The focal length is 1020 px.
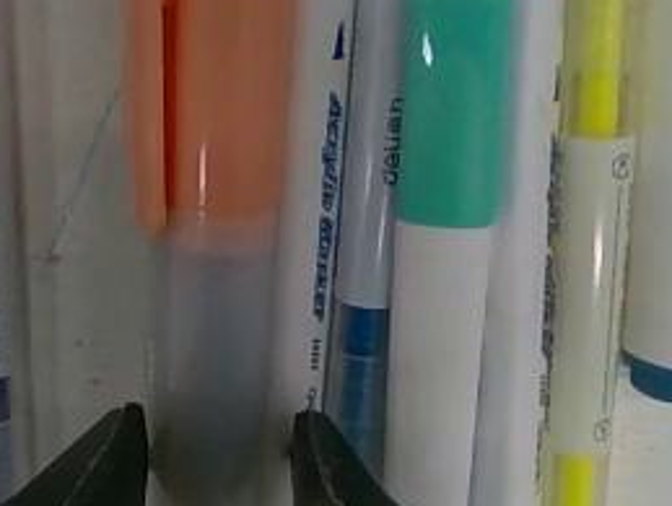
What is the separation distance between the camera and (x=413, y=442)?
0.15m

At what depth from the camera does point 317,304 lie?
0.479ft

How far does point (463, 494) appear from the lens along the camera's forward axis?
0.15 metres

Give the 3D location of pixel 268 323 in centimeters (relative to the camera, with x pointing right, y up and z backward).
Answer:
(-1.0, -1.0, -14.6)

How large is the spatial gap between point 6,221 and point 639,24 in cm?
9.1

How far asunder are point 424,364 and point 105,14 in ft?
0.21

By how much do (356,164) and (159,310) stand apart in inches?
1.40

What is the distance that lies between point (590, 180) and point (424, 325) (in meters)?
0.03

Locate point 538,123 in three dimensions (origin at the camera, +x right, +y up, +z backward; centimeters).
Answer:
(2.7, 1.7, -13.9)

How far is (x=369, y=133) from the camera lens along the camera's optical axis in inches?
5.37

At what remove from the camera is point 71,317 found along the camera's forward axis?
15.2 centimetres

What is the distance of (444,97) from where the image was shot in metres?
0.13

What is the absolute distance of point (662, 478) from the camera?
165mm

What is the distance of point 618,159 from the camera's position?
14.1cm

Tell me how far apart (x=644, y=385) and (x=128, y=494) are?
0.252 feet

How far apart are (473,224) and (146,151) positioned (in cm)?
4.4

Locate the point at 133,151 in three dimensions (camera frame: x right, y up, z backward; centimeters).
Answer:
(-2.7, 1.4, -13.7)

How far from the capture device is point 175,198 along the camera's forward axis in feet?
0.45
